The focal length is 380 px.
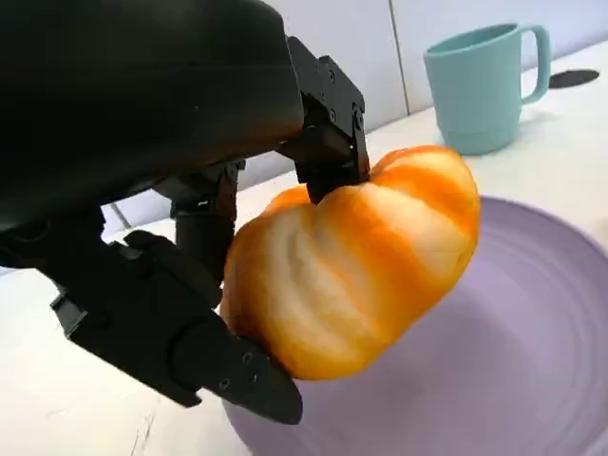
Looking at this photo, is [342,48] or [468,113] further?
[342,48]

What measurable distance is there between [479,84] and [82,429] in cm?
39.1

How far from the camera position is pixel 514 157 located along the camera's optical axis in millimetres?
339

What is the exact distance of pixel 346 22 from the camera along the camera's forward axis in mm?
430

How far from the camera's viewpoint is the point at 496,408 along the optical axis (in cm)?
15.8

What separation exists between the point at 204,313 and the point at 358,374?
0.123m

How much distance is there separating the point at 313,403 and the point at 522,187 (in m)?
0.233

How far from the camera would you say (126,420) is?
224mm

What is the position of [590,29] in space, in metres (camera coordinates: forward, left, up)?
(0.513, -0.390, 0.278)

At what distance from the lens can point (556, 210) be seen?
260 mm

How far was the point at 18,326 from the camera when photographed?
36.3 centimetres

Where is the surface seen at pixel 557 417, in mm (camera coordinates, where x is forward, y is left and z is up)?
(144, -97, -74)

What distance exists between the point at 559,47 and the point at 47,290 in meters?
0.728

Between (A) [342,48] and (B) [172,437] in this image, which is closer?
(B) [172,437]

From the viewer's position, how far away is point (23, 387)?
0.928ft

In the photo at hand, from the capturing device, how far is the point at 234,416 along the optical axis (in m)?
0.171

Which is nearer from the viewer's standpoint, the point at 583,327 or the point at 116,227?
the point at 583,327
